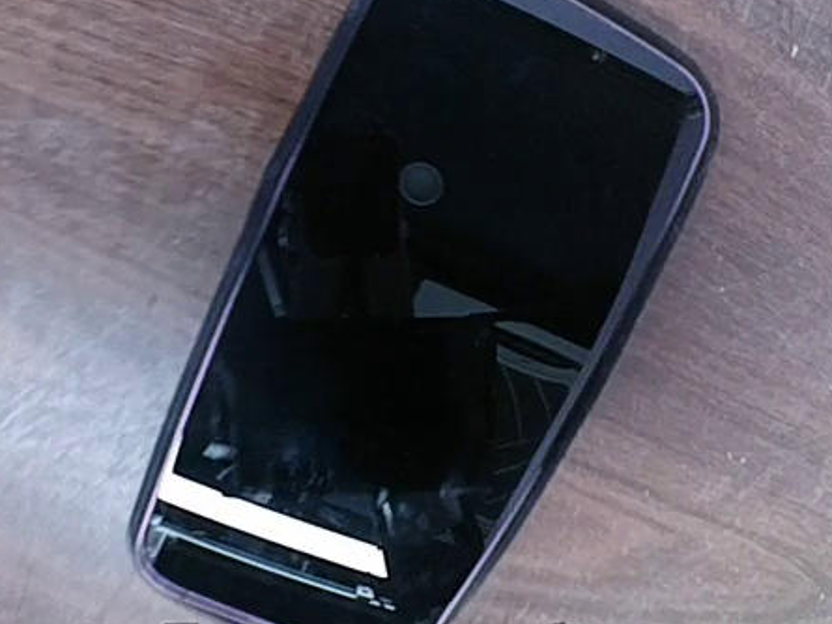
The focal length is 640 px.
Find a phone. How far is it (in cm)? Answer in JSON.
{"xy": [481, 184], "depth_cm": 11.2}
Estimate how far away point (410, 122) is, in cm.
11.0
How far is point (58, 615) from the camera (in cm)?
14.6
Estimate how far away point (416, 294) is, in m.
0.117
